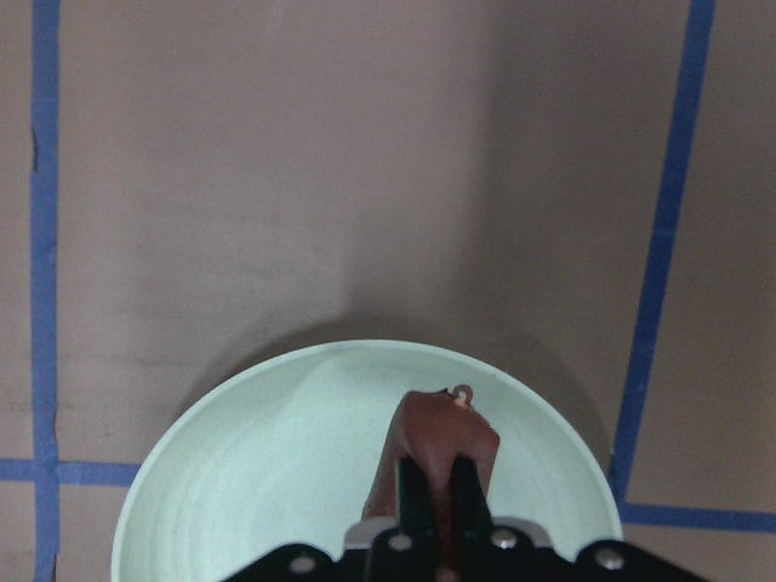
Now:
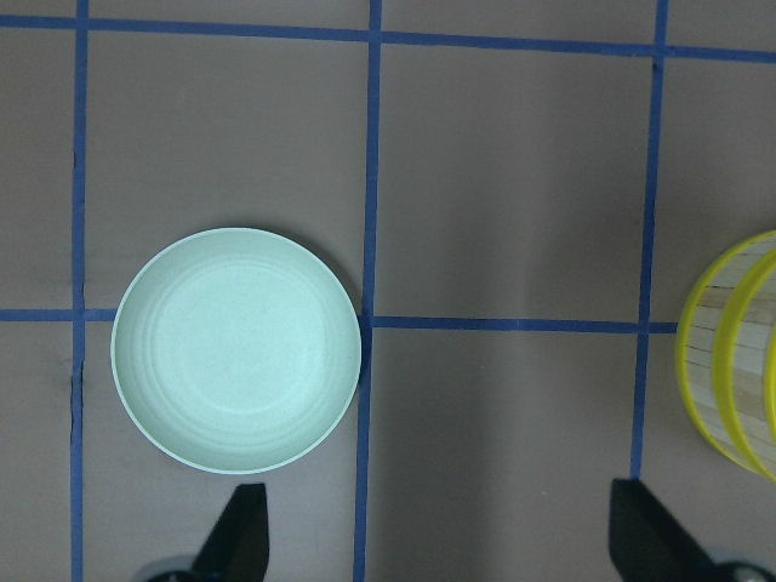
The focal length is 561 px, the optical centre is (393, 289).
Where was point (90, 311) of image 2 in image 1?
[69, 464]
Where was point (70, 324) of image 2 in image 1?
[31, 487]
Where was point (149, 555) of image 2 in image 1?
out of view
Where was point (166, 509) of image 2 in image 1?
out of view
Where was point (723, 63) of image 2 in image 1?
out of view
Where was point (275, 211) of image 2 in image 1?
[456, 291]
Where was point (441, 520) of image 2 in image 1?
out of view
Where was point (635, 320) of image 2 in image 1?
out of view
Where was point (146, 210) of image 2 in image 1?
[186, 272]
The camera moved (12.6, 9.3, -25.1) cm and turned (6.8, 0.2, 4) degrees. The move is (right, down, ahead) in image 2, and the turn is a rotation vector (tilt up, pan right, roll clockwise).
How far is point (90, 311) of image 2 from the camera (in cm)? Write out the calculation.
Same point in image 1: (69, 464)
Lens distortion: small
Corrected for the turn = (69, 464) rotated by (-6.8, -0.2, -4) degrees = (67, 565)
Parallax in y = 565 − 311 = 254 px
Pixels from centre = 565 − 289 = 276 px
Depth = (focal length × move down − pixels from centre × move ahead) / parallax = (561 × 9.3 − 276 × (-25.1)) / 254 = (5217.3 − (-6927.6)) / 254 = 12144.9 / 254 = 47.8 cm
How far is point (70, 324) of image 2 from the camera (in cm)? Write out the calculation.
Same point in image 1: (31, 487)
Lens distortion: small
Corrected for the turn = (31, 487) rotated by (-6.8, -0.2, -4) degrees = (26, 593)
Parallax in y = 593 − 324 = 269 px
Pixels from centre = 593 − 289 = 304 px
Depth = (focal length × move down − pixels from centre × move ahead) / parallax = (561 × 9.3 − 304 × (-25.1)) / 269 = (5217.3 − (-7630.4)) / 269 = 12847.7 / 269 = 47.8 cm
